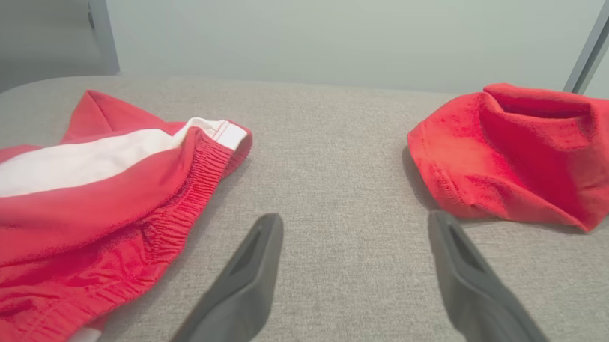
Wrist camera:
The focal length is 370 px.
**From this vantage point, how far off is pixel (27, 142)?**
Somewhere near 0.322 m.

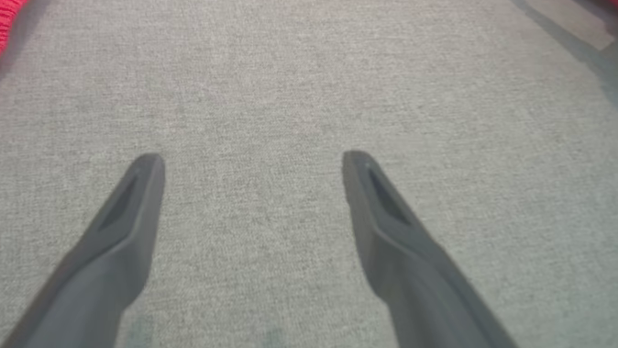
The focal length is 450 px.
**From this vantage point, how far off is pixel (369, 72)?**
Somewhere near 0.229 m.

